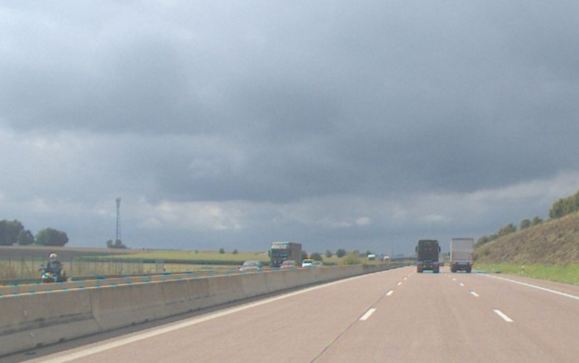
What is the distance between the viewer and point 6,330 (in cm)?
1823

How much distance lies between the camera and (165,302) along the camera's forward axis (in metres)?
28.7

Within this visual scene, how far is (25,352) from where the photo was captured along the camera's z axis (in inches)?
730

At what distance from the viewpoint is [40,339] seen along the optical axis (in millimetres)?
19347

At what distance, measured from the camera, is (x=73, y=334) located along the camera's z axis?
21.0 m

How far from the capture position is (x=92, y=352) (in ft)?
61.2

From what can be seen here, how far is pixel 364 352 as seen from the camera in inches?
729

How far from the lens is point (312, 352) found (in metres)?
18.5

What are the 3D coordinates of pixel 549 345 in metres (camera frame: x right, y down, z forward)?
(4.45, 2.68, 19.95)

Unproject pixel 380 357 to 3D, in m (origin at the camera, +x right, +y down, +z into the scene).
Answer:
(1.35, 2.50, 17.65)

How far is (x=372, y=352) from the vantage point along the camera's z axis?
730 inches
